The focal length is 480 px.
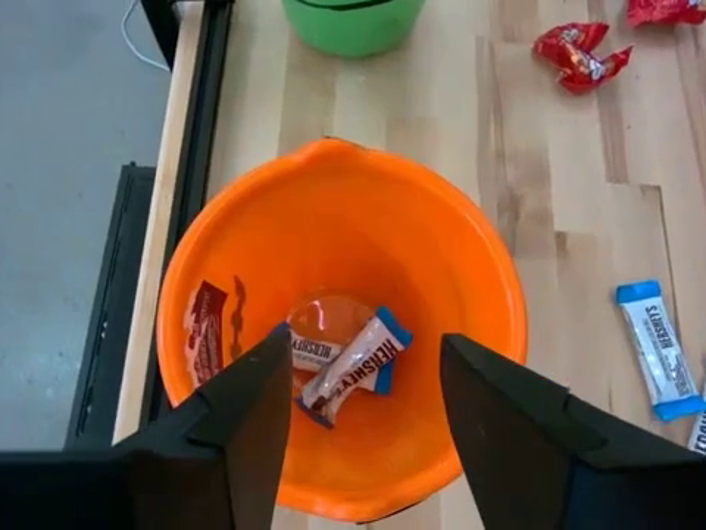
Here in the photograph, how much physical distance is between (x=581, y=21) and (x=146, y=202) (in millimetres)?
605

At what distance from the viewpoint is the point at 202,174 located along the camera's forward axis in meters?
0.361

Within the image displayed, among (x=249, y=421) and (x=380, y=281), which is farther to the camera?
(x=380, y=281)

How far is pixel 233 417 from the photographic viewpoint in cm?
6.6

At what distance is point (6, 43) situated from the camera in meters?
1.335

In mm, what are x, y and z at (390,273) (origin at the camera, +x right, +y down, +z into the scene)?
(24, 5, 317)

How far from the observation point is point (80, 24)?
53.64 inches

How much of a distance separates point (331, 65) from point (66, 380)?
3.504 feet

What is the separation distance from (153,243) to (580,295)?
0.320m

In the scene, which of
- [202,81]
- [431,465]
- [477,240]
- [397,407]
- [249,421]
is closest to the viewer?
[249,421]

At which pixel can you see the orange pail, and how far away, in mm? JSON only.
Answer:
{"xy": [293, 221], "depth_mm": 273}

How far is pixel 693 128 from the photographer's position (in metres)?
0.406

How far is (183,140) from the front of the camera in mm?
364

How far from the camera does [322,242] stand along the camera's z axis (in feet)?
0.987

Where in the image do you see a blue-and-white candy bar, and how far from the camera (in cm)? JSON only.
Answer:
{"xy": [353, 365], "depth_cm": 30.0}

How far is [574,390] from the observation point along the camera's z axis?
13.56 inches

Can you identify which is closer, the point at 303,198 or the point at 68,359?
the point at 303,198

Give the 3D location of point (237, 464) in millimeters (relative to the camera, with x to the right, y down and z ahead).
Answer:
(-15, 26, 61)

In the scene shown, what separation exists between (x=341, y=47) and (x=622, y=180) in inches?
9.74
